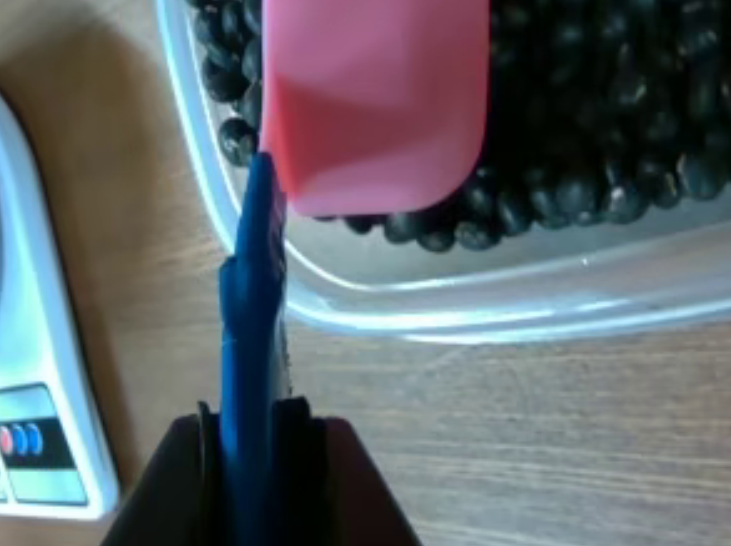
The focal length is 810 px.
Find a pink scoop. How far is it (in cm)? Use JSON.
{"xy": [370, 11], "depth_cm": 12.7}
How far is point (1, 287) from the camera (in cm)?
34.8
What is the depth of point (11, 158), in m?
0.346
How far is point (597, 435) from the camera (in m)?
0.202
